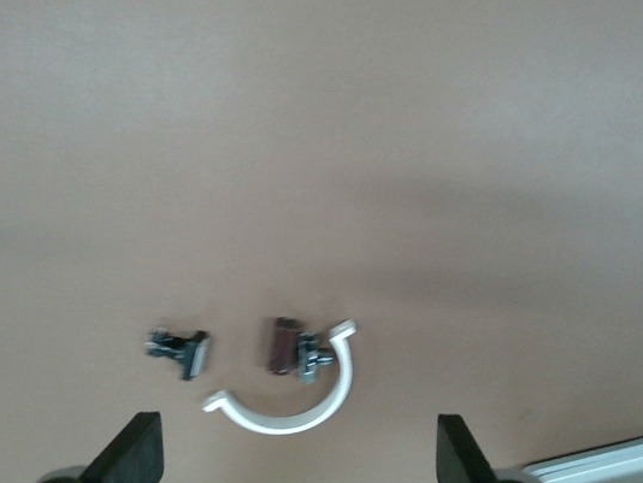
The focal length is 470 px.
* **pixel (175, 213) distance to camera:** 499 mm
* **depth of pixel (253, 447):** 576 mm
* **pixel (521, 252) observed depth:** 533 mm
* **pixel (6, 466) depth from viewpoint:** 564 mm
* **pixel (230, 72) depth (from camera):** 468 mm
